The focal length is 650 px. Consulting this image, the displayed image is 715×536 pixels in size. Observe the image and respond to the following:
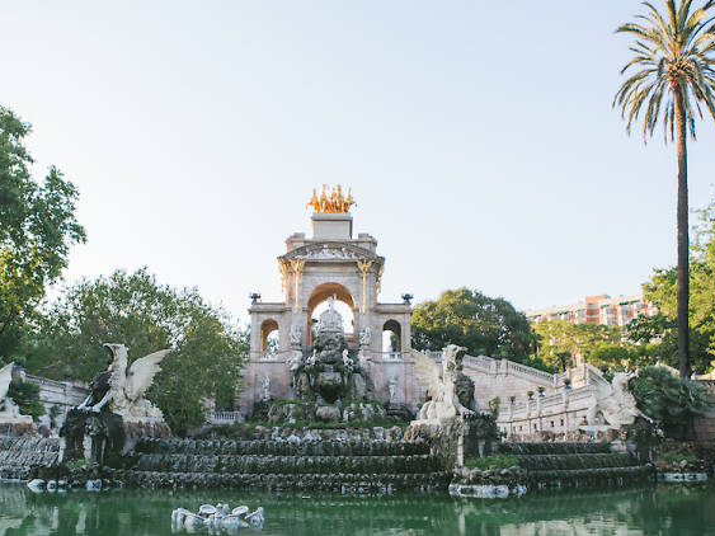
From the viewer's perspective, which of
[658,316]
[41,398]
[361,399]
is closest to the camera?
[41,398]

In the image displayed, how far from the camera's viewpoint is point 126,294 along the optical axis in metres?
25.8

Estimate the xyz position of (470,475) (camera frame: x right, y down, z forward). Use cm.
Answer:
(259, 477, 1502)

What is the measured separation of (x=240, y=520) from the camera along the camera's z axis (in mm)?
10171

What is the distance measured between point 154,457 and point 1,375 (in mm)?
7314

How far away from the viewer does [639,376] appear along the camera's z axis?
22.8m

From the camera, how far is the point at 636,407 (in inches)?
818

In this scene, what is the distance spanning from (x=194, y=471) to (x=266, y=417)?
61.0 ft

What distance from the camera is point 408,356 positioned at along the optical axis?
41.2 m

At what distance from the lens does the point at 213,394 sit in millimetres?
26995

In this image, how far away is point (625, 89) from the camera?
92.5ft

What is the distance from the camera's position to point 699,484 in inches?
701

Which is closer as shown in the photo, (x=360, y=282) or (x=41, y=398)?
(x=41, y=398)

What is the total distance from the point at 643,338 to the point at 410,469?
30081mm

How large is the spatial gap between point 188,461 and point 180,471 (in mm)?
323

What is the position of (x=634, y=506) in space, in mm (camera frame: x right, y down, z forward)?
(5549, 4774, 13143)

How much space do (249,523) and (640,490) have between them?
10.7m

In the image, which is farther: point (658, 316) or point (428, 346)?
point (428, 346)

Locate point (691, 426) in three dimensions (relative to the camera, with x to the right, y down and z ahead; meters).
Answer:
(11.87, 5.62, 23.32)

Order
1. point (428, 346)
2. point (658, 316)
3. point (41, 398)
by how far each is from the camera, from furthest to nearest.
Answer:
point (428, 346) → point (658, 316) → point (41, 398)

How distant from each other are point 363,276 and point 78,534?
1337 inches

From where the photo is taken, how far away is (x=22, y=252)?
31.8m

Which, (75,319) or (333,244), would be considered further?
(333,244)
